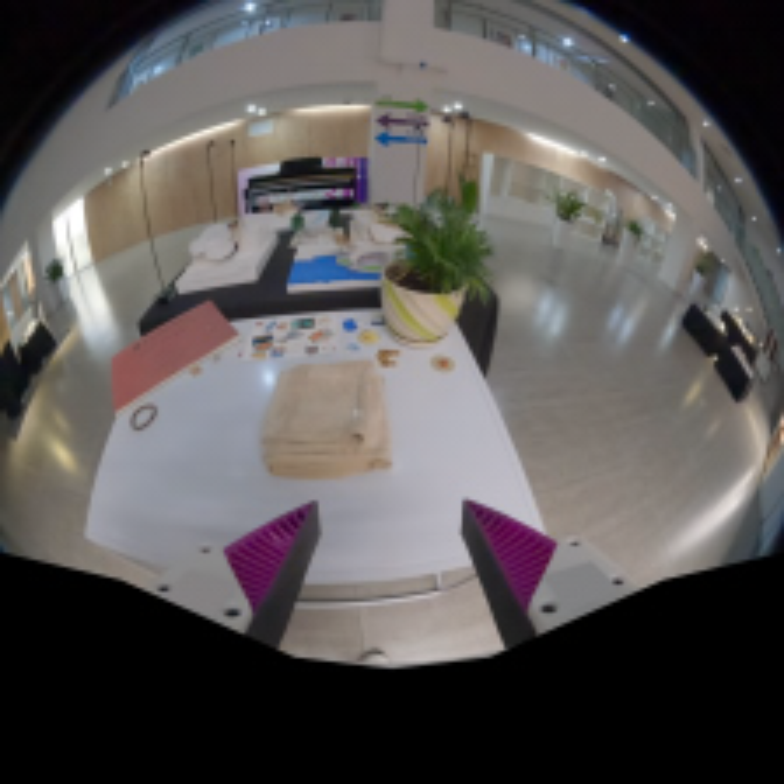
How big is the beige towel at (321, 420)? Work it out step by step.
Actual size: about 21.1 cm
Endpoints: (262, 425), (388, 416)
Size in the image = sqrt((388 - 262)^2 + (425 - 416)^2) = 126 px
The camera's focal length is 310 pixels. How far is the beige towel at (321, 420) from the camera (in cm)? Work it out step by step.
Depth = focal length * actual size / size in the image = 310 * 21.1 / 126 = 51.9 cm
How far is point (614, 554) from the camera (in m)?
1.014
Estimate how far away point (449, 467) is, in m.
0.469
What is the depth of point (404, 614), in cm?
90.5
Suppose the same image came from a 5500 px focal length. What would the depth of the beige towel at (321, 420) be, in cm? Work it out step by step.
Depth = focal length * actual size / size in the image = 5500 * 21.1 / 126 = 921.0 cm
